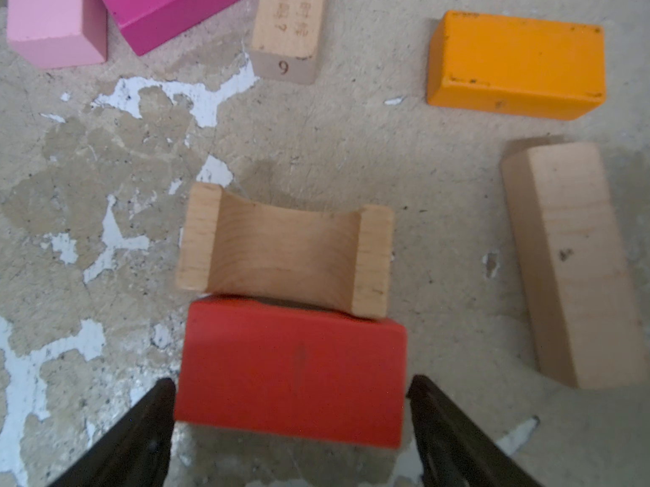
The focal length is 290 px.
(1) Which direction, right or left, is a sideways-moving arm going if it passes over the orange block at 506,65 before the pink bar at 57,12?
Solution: left
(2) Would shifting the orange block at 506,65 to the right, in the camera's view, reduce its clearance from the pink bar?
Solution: no
